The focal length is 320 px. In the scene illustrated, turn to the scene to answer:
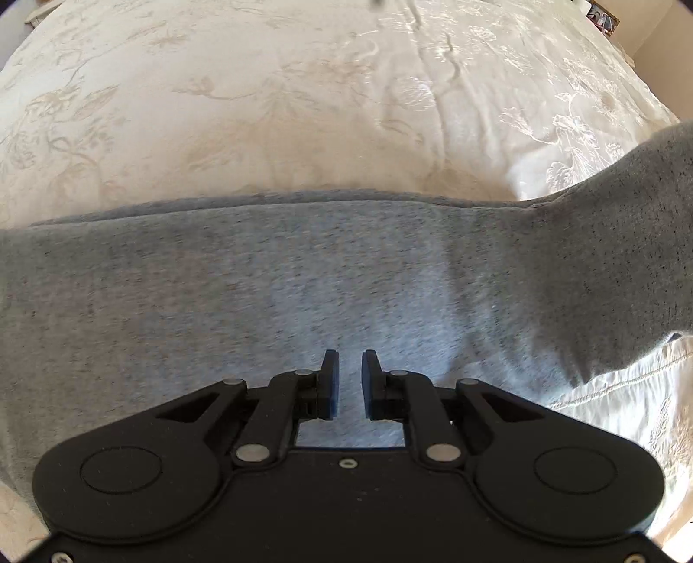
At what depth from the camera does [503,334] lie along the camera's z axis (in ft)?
0.675

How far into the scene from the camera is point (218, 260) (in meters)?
0.185

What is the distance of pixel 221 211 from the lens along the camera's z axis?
0.646ft

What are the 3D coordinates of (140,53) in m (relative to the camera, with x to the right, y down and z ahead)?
(-0.254, -0.274, 0.246)

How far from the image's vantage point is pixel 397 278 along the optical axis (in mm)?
203

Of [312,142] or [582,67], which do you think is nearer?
[312,142]

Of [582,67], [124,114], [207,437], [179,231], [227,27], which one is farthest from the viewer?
[582,67]

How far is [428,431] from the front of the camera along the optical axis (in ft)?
0.215

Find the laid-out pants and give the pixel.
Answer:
[303,293]

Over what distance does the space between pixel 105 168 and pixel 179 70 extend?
0.442 feet

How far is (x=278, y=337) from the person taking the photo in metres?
0.179

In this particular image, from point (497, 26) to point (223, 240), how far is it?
2.016 feet

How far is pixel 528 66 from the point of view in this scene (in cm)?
35.8

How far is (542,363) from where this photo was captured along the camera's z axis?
0.675 ft

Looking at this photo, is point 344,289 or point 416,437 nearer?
point 416,437

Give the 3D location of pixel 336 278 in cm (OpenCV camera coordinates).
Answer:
(-0.9, -0.2, 19.5)

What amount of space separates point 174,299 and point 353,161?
0.162 meters

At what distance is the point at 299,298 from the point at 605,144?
1.595 feet
